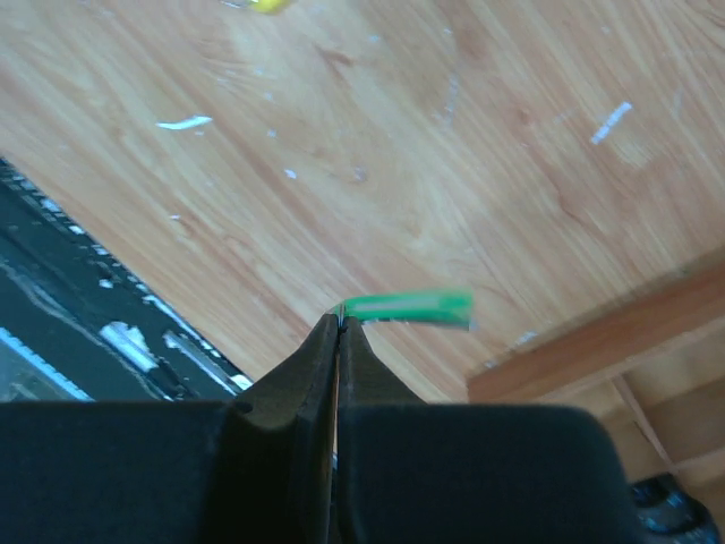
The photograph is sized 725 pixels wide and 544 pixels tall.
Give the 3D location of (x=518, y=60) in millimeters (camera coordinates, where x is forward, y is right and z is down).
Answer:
(238, 87, -114)

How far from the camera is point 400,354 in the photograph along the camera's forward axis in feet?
1.041

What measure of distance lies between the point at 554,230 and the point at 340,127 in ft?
0.477

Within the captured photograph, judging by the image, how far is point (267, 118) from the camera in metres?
0.264

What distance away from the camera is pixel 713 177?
0.251 meters

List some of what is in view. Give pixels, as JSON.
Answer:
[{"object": "green-tagged key", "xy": [406, 307]}]

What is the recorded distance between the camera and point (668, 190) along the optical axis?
0.256m

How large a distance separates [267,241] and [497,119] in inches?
6.35

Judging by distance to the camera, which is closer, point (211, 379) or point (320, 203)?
point (320, 203)

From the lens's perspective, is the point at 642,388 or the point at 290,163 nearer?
the point at 290,163

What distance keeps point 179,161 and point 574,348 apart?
0.280 meters

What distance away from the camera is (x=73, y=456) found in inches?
1.21

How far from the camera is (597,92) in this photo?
9.46 inches

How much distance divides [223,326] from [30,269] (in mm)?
149

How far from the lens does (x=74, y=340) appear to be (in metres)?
0.341

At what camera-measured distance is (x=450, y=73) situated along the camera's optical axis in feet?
0.801

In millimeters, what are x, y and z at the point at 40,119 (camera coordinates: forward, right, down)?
(278, -204, -95)
